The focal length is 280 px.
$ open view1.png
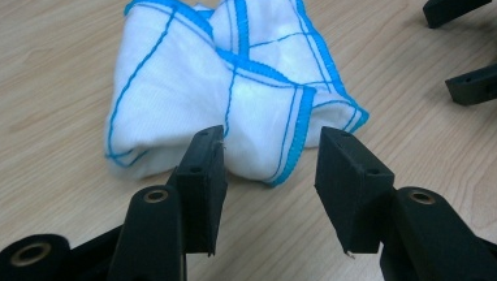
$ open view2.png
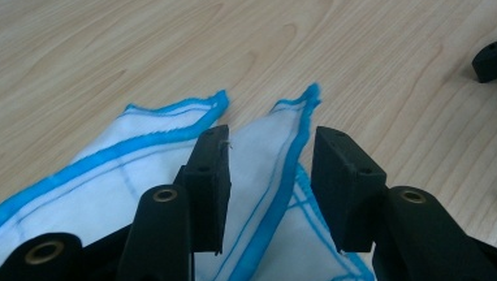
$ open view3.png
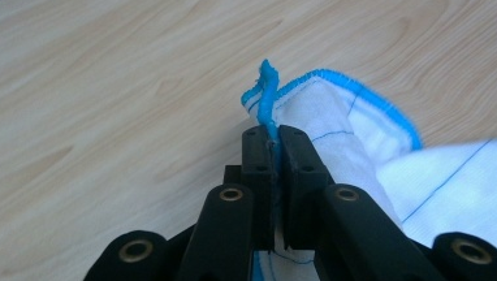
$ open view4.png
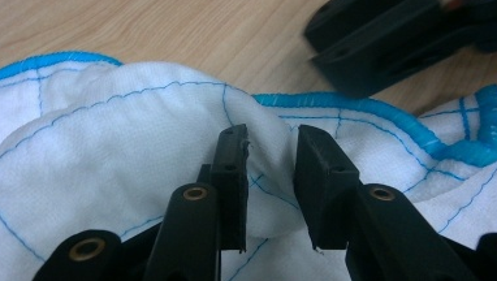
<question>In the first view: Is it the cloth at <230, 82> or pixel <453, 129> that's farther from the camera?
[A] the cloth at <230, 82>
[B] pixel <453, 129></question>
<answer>[B]</answer>
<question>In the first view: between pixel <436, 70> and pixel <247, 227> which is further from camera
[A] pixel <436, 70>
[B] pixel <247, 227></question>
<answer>[A]</answer>
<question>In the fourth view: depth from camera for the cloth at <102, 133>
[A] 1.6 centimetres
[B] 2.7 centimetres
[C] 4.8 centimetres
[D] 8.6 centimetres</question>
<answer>[D]</answer>
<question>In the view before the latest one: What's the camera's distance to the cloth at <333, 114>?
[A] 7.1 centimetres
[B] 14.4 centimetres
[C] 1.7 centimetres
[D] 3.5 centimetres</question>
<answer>[B]</answer>
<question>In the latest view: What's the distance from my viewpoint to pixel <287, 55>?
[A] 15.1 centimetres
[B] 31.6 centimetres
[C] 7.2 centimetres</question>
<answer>[A]</answer>
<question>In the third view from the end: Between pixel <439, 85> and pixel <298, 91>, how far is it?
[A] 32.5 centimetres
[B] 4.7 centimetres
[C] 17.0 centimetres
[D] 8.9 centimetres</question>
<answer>[D]</answer>
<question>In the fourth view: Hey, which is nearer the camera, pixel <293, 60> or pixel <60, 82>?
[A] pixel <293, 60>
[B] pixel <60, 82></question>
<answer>[B]</answer>
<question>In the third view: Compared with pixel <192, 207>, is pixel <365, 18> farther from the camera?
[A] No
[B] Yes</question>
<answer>[B]</answer>
